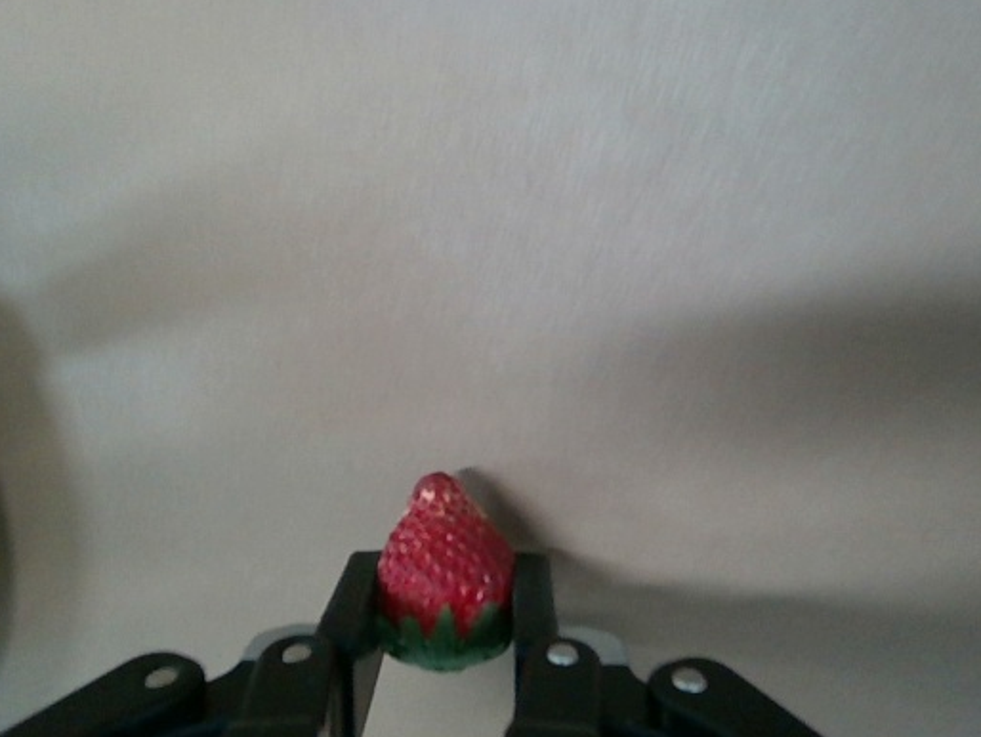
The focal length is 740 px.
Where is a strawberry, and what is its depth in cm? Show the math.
Pixel: (447, 564)
Edge pixels: (446, 474), (446, 669)
Span in pixels = 669 − 474 = 195 px
Real span ≈ 3.8 cm
Depth = focal length × real span ÷ span in pixels = 740 × 3.8 ÷ 195 = 14.4 cm
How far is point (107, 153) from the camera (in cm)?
20.0
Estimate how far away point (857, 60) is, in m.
0.126
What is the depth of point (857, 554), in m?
0.138
